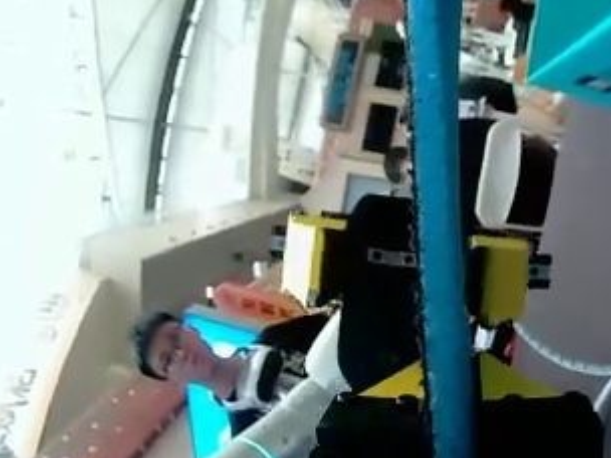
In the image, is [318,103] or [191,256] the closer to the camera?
[191,256]

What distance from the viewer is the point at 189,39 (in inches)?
282.09

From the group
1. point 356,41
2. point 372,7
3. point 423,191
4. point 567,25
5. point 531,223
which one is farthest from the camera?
point 356,41

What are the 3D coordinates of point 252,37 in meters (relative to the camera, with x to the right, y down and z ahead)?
(-1.145, -3.278, 6.981)

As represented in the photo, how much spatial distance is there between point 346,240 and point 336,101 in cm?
733.6

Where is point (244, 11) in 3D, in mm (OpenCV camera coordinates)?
(-1366, -3758, 6895)

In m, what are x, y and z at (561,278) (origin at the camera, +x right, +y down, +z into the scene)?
(0.413, 0.089, 0.600)

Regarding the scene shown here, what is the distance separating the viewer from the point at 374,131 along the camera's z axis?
713.5 centimetres

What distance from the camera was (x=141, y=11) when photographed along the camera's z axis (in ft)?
20.50

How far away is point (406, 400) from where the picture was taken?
8.7cm

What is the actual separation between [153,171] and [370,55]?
4.31 m

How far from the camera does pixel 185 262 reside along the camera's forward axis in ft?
22.04

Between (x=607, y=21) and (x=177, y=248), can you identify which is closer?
(x=607, y=21)

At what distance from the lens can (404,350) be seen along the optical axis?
0.21 meters

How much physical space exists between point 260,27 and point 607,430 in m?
7.47

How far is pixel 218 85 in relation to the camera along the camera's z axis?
7.42 metres

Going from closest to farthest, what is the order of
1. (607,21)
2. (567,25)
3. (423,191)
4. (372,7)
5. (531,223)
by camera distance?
(423,191)
(607,21)
(567,25)
(531,223)
(372,7)

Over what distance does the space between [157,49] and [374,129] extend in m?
4.23

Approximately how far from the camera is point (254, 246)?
7.80m

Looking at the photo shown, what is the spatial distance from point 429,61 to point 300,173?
7939 millimetres

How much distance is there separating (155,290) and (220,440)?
4982mm

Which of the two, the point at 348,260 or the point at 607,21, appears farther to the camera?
the point at 607,21

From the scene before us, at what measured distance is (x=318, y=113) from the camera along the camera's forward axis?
24.282 feet
